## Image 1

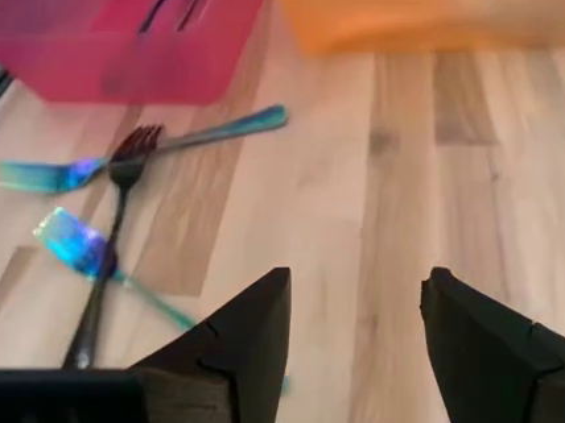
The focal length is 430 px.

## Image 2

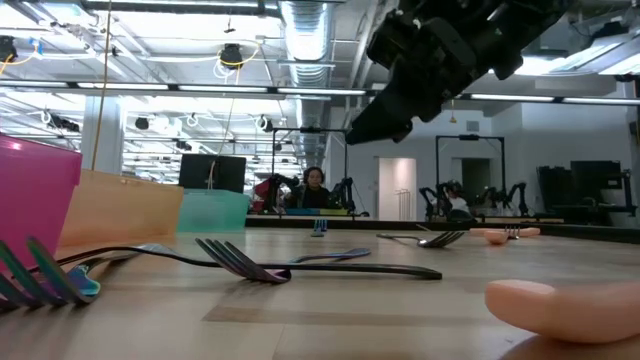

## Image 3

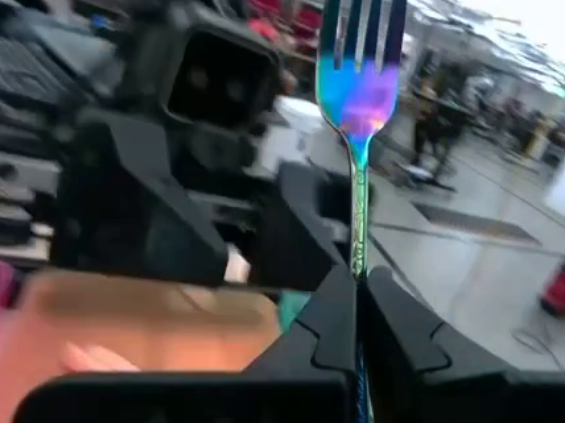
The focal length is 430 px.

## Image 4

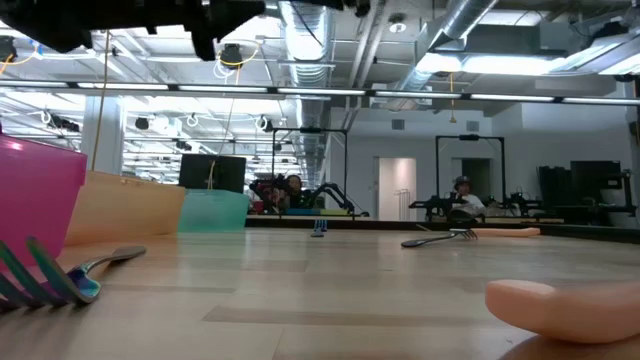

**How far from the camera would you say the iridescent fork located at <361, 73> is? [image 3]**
About 11.7cm from the camera.

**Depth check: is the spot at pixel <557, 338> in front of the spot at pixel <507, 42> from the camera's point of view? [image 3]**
yes

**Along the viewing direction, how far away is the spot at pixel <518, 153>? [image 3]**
Maybe 503.0cm.

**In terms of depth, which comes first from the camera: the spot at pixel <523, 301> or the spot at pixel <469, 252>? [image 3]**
The spot at pixel <523, 301>.

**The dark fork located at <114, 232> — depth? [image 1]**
It's roughly 27.5cm from the lens.

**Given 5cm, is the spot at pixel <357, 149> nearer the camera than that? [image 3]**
no

